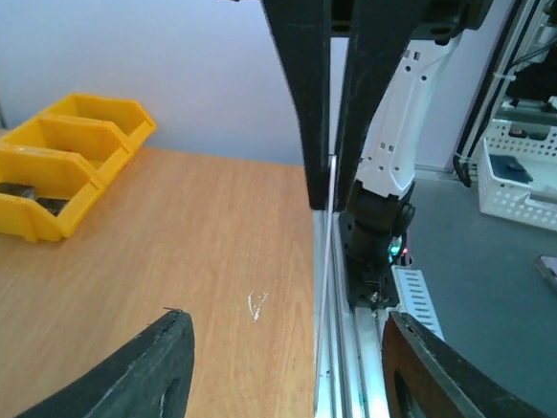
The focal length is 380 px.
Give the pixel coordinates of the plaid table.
Not visible.
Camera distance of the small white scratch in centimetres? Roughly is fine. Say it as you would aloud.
Forty-nine centimetres.
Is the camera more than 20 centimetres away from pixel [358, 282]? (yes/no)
Yes.
